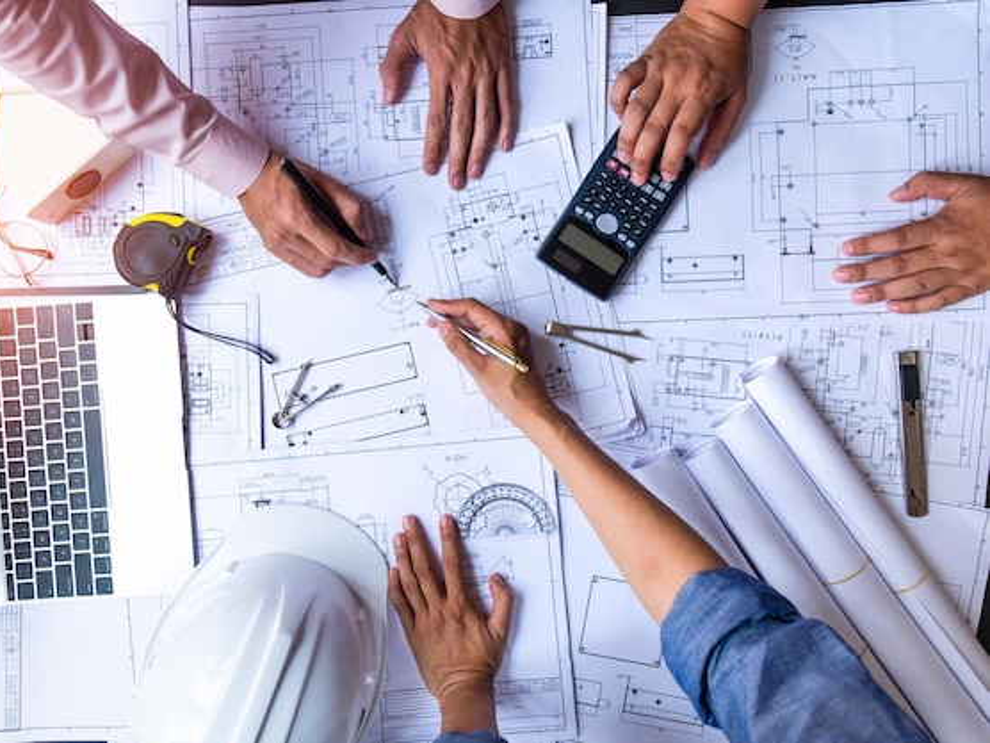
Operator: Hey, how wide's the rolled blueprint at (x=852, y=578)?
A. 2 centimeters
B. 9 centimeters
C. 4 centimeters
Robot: C
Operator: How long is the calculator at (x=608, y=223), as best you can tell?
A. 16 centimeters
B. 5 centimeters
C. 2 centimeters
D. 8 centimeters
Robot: A
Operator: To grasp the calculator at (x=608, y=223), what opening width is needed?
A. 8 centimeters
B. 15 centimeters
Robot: A
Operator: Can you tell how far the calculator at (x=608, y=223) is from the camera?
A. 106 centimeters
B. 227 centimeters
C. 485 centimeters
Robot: A
